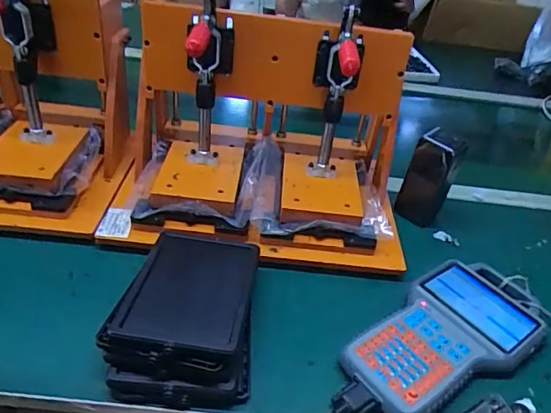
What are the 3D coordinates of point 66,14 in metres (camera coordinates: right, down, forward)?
(-0.256, -0.236, 0.582)

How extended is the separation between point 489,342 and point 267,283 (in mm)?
251

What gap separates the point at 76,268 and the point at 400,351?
37.0 cm

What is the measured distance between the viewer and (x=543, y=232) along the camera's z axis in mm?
708

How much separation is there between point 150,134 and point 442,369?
0.531 meters

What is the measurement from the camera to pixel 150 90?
25.10 inches

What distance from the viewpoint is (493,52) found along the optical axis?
154.6cm

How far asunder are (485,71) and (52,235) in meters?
1.201

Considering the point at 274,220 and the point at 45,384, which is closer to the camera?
the point at 45,384

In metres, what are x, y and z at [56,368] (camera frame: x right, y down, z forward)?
(-0.204, 0.151, 0.448)

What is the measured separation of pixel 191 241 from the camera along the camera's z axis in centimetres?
56.4

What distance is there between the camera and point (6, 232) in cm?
57.3

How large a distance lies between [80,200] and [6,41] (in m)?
0.209

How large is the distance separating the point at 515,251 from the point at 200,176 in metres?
0.451

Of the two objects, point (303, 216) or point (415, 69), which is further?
point (415, 69)

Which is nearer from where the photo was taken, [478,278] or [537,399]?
[537,399]

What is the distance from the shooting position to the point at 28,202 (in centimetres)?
58.4

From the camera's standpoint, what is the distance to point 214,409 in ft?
1.423

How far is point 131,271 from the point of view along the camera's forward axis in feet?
1.807

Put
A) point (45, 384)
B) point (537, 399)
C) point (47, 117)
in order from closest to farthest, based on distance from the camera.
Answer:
point (45, 384), point (537, 399), point (47, 117)

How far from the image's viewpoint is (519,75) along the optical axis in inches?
49.94

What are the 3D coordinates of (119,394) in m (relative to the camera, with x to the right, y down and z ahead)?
(-0.140, 0.169, 0.431)

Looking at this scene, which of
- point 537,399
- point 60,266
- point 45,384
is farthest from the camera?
point 60,266
